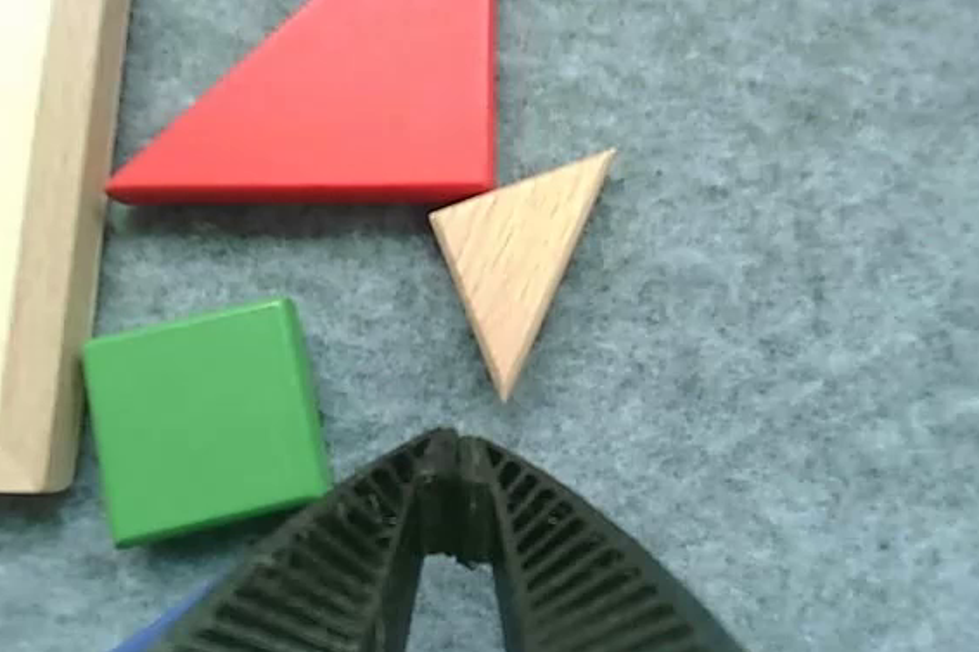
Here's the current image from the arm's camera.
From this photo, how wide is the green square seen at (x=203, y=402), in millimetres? 35 millimetres
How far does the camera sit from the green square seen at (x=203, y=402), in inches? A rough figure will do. 5 inches
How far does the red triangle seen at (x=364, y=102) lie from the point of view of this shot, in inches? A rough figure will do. 5 inches
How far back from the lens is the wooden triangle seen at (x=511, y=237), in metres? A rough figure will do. 0.13 metres
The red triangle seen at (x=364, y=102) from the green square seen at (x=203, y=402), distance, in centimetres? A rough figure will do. 6 centimetres
